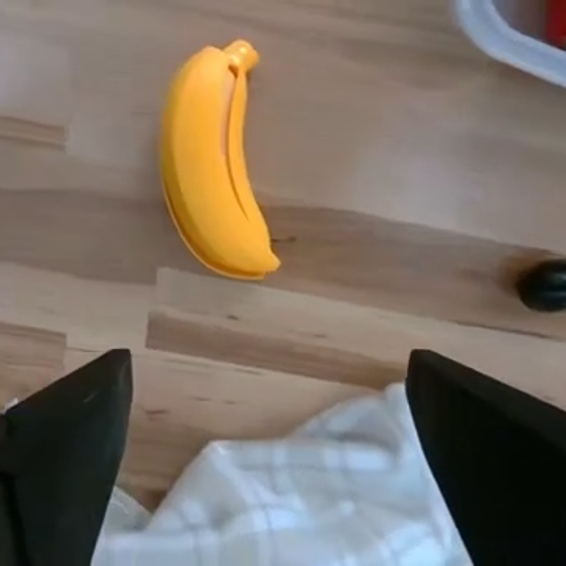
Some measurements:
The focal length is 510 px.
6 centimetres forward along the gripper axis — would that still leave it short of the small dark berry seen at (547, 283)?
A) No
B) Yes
B)
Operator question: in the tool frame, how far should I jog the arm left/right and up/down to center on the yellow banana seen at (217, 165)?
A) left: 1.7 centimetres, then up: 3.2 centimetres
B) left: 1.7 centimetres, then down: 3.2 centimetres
A)
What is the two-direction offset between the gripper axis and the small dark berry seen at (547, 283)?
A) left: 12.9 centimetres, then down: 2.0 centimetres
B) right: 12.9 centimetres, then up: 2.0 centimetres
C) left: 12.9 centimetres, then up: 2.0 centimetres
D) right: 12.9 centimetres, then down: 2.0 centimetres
D)
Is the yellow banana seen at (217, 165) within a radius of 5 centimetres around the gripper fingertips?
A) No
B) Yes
A)
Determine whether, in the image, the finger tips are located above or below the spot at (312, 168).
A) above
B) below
B)
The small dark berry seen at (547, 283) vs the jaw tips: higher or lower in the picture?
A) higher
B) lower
A)
